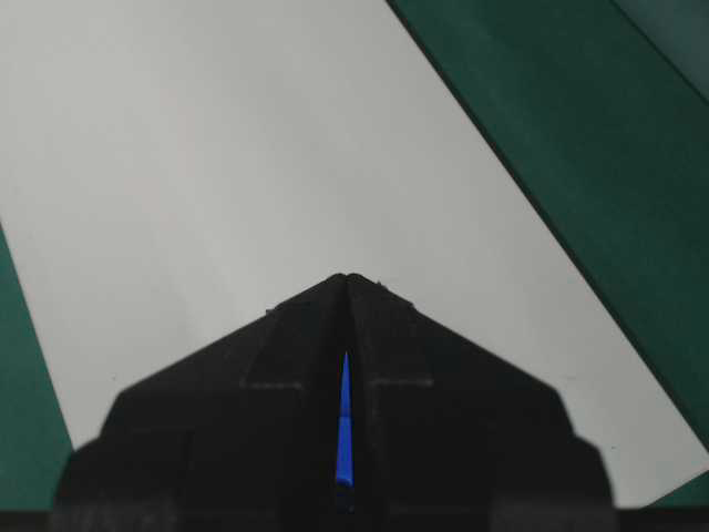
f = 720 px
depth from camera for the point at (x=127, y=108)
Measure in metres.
0.375
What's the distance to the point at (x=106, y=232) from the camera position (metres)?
0.344
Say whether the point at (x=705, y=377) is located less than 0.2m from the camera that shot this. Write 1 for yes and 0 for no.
0
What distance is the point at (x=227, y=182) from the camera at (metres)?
0.352
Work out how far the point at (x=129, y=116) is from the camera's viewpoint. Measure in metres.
0.372
